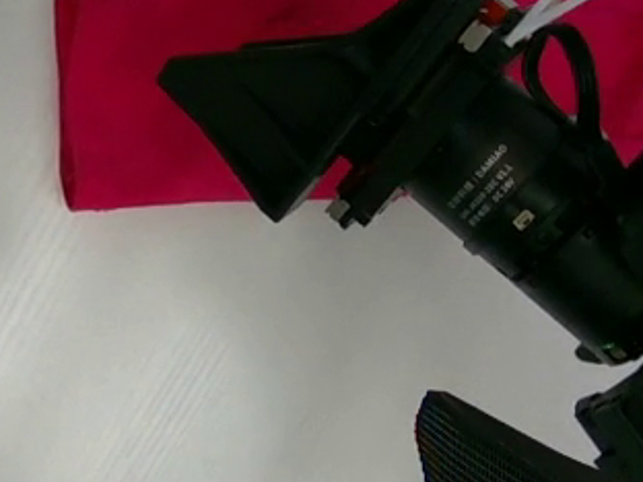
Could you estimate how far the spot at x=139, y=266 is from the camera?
0.411 m from the camera.
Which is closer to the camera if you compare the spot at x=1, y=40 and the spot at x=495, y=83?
The spot at x=495, y=83 is the nearer one.
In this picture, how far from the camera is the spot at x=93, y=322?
Close to 0.402 m.
